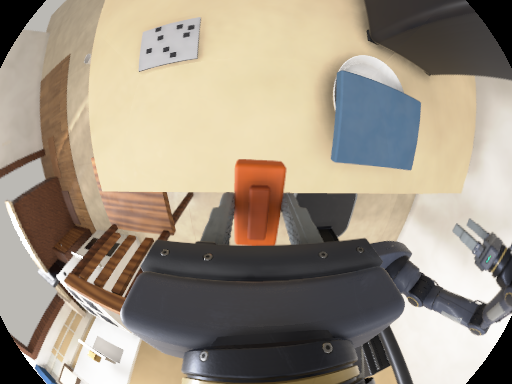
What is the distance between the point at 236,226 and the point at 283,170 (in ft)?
0.23

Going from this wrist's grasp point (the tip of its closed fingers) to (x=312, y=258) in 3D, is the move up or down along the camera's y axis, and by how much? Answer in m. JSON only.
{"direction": "down", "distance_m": 0.019}

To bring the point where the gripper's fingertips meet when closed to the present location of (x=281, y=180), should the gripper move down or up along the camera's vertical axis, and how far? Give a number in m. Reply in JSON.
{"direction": "up", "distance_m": 0.019}

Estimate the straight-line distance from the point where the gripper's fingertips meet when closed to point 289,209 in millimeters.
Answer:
40

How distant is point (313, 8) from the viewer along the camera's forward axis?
22.7 centimetres

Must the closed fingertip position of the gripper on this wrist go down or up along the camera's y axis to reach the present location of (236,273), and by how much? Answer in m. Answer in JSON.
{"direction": "down", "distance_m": 0.022}

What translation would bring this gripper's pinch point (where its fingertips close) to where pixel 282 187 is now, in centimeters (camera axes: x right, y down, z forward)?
(2.1, -1.3, -1.3)

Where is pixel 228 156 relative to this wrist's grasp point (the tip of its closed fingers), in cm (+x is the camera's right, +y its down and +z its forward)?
(-6.6, -9.2, 22.6)

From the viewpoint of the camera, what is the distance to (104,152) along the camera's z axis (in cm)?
36.2

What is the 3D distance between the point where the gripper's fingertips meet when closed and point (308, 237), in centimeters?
7.4

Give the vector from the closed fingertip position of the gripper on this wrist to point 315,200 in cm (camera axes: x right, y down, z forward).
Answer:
(37.5, 4.5, 87.7)

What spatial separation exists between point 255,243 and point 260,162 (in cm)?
8.5

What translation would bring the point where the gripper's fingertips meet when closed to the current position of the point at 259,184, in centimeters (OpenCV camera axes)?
(0.1, -1.6, -1.5)

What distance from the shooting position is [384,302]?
41mm

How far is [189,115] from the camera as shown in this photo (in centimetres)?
34.5

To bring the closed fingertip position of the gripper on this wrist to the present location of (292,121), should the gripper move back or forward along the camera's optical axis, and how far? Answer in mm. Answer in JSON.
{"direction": "forward", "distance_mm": 195}

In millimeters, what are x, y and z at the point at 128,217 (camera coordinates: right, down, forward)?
(-756, 151, 813)

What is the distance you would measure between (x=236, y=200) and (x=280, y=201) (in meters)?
0.04

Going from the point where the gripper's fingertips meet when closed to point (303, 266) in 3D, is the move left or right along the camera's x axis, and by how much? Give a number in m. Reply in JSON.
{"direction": "right", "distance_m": 0.017}

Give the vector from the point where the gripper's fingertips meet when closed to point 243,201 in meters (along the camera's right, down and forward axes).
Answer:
(-0.013, -0.001, -0.009)
